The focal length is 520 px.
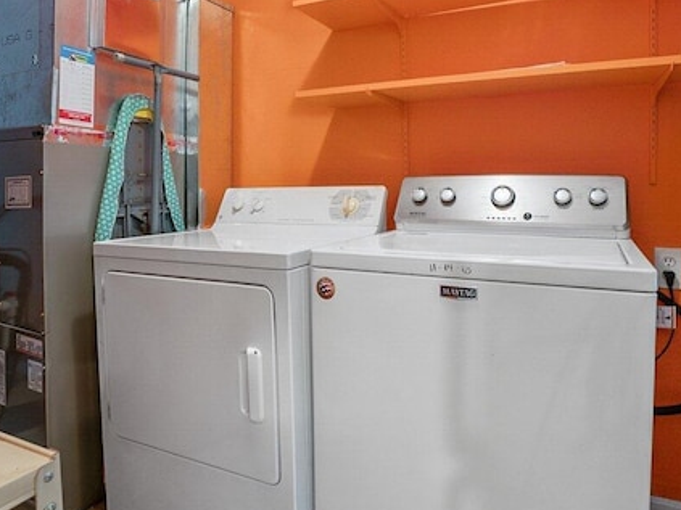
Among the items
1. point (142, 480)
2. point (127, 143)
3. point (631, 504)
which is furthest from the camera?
point (127, 143)

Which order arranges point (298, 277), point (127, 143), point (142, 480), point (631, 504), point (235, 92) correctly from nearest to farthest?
point (631, 504) < point (298, 277) < point (142, 480) < point (127, 143) < point (235, 92)

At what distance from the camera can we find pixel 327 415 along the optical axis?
1.38m

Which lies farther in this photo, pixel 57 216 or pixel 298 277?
pixel 57 216

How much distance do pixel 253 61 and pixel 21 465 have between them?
6.64 feet

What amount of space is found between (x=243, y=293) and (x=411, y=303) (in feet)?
1.45

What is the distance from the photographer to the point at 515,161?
188 centimetres

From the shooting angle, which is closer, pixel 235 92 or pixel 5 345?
pixel 5 345

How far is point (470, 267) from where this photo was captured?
117 centimetres

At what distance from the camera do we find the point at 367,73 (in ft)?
7.03

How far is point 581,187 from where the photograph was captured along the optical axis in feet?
5.34

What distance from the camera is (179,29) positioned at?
86.4 inches

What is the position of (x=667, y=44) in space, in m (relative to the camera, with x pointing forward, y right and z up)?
(1.64, 1.06, 0.68)

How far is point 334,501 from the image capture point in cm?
139

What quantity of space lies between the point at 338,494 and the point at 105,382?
2.70 ft

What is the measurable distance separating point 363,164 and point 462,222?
23.3 inches

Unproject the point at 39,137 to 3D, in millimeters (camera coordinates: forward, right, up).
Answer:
(1673, -956, 376)

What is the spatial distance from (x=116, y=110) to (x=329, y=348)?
1221mm

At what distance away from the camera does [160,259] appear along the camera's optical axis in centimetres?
152

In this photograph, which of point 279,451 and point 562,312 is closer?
point 562,312

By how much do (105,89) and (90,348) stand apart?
917mm

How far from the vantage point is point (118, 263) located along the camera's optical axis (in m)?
1.60

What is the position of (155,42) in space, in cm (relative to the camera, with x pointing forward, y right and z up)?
(206, -73, 85)
